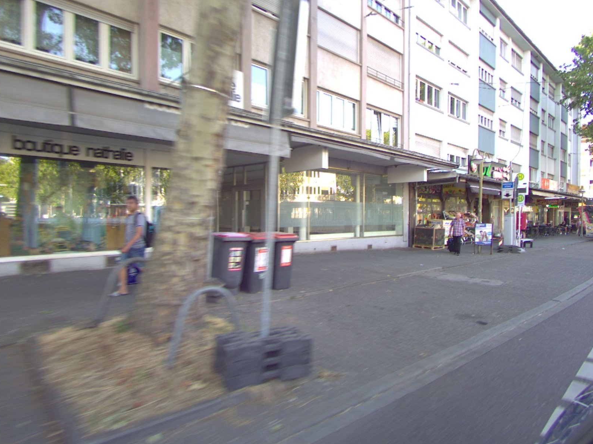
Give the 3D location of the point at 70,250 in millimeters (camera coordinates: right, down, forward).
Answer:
(-5204, 623, 8399)

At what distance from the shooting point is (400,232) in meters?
17.2

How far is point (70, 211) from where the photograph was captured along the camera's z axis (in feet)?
29.2

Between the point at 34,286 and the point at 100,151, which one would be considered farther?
the point at 100,151

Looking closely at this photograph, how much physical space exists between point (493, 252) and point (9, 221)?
16.0 metres

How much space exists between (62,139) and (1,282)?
122 inches

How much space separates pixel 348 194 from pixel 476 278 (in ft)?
38.8

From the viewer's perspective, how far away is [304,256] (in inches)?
451

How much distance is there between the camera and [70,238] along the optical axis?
8.92 metres

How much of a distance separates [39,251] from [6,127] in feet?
8.51

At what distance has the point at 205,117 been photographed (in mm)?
3480

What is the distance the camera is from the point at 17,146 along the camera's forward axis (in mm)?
7239

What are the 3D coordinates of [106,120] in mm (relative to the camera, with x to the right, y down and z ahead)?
(-3274, -1684, 6271)

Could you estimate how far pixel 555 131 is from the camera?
121 feet

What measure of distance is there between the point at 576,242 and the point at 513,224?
946 cm

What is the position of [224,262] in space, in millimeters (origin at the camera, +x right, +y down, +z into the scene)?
(-1221, 661, 6266)

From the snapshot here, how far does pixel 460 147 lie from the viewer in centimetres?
2215

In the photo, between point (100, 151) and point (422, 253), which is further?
point (422, 253)

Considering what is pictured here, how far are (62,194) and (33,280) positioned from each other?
275cm

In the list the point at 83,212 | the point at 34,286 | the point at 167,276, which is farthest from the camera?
the point at 83,212

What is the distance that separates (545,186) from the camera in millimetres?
25884

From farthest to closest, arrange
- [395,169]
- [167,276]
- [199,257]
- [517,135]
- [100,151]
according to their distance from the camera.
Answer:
1. [517,135]
2. [395,169]
3. [100,151]
4. [167,276]
5. [199,257]

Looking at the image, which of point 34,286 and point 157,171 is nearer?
point 34,286
